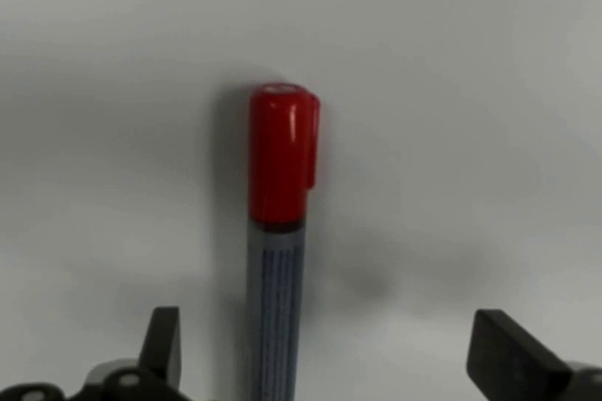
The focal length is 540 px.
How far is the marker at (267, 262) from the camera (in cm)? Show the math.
Physical size ≈ 1.8 cm
Edge pixels: (246, 262), (303, 263)
Apparent size = sqrt((303 - 246)^2 + (263 - 262)^2) = 57 px
Distance = focal length * physical size / apparent size = 540 * 1.8 / 57 = 17.1 cm
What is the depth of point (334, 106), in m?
0.158
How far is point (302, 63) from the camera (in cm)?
15.2
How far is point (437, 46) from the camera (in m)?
0.149
